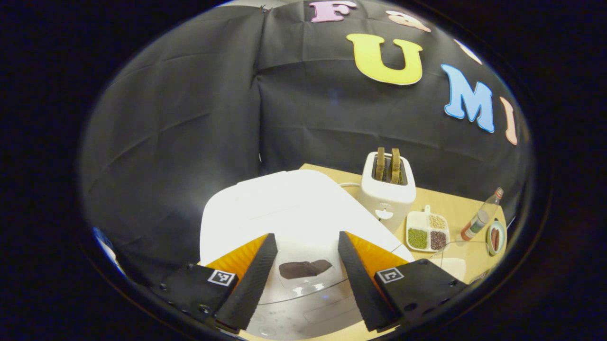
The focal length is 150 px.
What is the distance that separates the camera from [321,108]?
23.81 inches

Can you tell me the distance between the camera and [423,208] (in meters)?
0.396

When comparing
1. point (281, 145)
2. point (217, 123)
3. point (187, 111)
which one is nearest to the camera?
point (187, 111)

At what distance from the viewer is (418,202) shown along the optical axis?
42.8 cm

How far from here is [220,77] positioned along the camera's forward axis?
517 millimetres

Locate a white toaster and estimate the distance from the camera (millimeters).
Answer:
[386,189], 269 millimeters

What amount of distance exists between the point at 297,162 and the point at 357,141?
341 mm

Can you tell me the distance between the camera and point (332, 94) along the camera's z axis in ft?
1.815

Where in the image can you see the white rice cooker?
(289, 209)

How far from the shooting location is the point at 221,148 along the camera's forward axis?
0.664 metres

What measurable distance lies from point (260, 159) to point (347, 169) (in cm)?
53.7

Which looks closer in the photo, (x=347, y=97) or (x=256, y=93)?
(x=347, y=97)

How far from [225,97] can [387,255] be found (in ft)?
2.733

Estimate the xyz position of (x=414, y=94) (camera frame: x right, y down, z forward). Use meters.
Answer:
(0.425, -0.344, 0.392)

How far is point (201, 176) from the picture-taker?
0.612m

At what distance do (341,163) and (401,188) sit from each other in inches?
17.29

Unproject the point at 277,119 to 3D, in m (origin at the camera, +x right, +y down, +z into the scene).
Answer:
(-0.136, -0.311, 0.728)

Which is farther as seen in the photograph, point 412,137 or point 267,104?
point 267,104

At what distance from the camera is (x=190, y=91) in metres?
0.435
